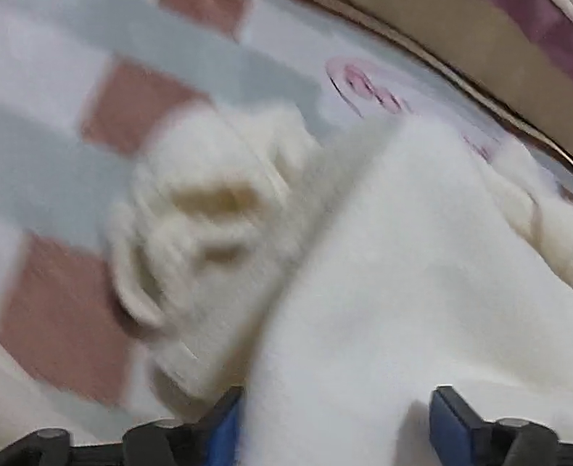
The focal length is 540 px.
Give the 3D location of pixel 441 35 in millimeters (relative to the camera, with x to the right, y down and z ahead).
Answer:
(150, -201, 502)

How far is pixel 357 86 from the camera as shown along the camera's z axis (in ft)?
1.429

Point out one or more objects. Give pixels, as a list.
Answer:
- cream fleece garment [423, 275]

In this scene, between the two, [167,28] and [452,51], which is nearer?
[167,28]

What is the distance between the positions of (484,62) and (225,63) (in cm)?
29.2

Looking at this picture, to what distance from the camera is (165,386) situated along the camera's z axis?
0.815ft

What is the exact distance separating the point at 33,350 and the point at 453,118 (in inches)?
16.18

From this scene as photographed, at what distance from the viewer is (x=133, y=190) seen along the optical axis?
11.32 inches

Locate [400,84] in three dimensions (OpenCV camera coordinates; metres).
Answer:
(0.101, -0.135, 0.469)

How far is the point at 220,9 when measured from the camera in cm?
39.6

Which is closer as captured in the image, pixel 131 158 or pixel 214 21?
pixel 131 158

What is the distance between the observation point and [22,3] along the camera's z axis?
306mm

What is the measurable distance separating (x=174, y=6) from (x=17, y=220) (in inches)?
8.17

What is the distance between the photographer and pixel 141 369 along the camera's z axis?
24.7 cm

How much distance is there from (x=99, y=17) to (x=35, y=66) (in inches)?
2.61

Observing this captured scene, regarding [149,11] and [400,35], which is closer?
[149,11]

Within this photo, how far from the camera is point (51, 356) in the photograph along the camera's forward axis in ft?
0.750

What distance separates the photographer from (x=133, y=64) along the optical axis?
0.330 meters
